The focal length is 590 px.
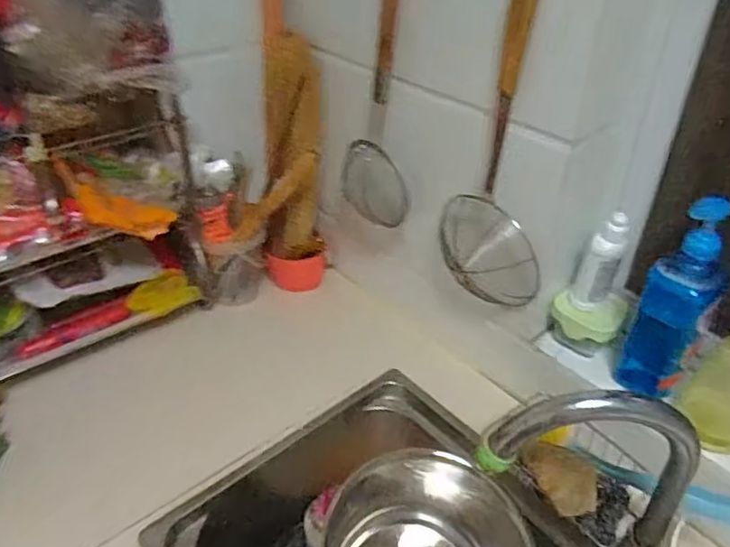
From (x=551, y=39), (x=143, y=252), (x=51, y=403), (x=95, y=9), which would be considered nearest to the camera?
(x=551, y=39)

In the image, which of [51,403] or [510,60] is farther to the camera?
[51,403]

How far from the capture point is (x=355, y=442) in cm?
88.4

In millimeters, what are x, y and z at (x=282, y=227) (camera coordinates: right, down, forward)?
(-149, -85, 1077)

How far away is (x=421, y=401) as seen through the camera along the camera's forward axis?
0.90 meters

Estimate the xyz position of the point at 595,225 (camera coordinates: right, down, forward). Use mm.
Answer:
(299, -63, 751)

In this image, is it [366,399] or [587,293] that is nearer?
[587,293]

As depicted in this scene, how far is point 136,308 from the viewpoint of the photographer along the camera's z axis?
3.173 feet

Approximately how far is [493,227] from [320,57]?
42.7 cm

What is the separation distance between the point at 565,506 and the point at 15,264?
29.65 inches

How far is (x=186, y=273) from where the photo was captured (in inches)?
40.38

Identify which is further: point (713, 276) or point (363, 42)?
point (363, 42)

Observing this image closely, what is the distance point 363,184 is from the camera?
868 mm

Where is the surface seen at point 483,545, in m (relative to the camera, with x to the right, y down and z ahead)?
(0.121, 0.277, 0.598)

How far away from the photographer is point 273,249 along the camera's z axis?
1077mm

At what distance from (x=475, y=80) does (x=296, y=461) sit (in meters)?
0.64

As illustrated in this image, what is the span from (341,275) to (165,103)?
0.41 m

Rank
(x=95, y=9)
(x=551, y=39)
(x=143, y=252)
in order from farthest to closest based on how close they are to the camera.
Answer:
(x=143, y=252) → (x=95, y=9) → (x=551, y=39)

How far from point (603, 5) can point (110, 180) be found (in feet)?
2.25

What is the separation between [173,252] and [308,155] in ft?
0.99

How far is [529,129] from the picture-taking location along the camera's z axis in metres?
0.66

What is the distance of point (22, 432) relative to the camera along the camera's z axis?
831 mm

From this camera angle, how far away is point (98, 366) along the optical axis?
3.088 ft
